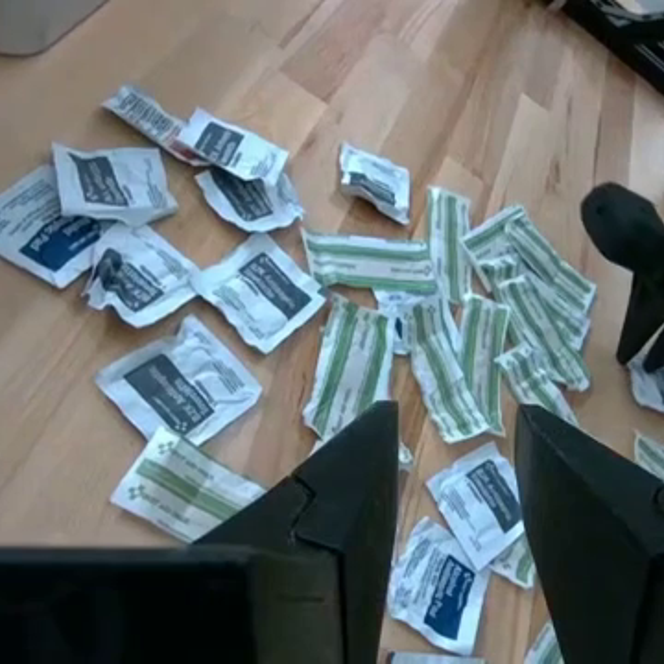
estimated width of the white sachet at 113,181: 5.0 cm
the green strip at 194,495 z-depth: 24.6 cm
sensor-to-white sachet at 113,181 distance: 28.8 cm
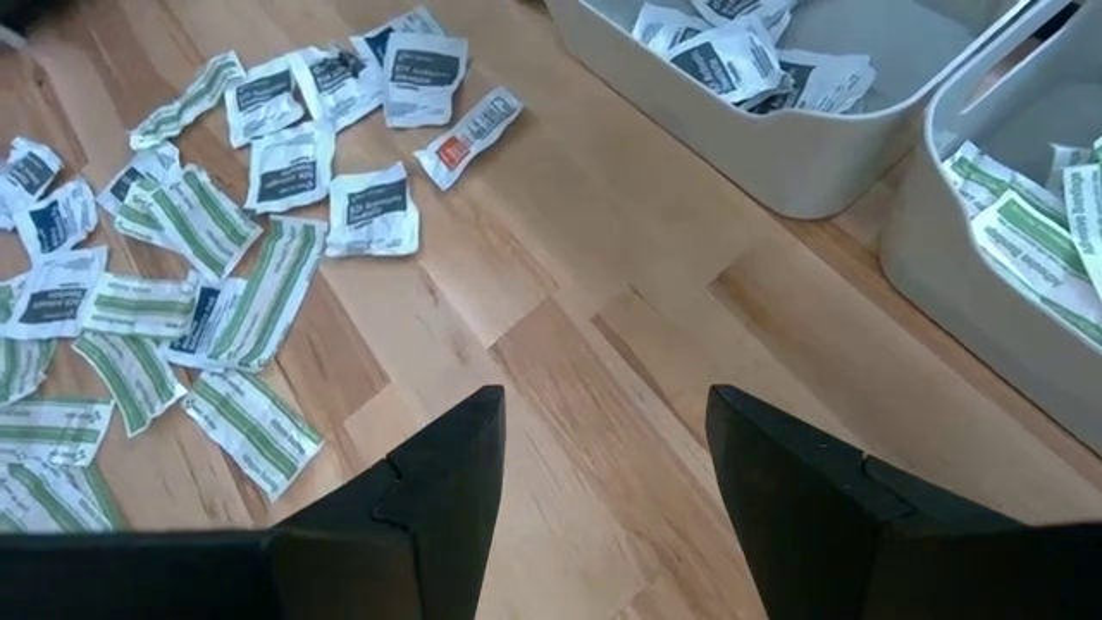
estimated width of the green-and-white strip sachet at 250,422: 3.5 cm
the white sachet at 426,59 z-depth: 31.5 cm
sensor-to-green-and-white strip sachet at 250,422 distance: 26.8 cm
